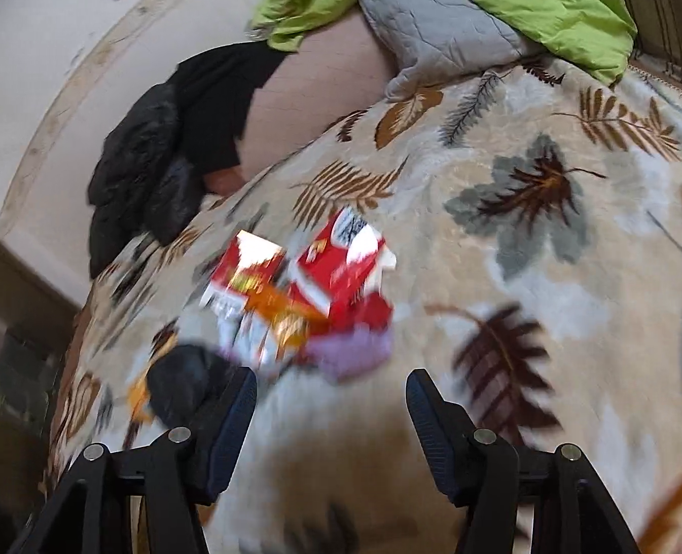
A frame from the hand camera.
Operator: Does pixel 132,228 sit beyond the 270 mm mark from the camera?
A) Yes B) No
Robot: A)
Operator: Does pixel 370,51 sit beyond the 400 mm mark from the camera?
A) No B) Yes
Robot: B)
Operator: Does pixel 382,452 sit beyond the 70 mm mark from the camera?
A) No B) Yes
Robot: B)
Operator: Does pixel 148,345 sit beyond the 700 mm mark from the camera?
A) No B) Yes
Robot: A)
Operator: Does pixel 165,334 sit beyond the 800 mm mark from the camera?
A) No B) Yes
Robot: A)
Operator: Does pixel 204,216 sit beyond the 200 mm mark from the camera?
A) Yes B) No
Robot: A)
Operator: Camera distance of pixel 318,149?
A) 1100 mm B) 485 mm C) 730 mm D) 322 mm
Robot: B)
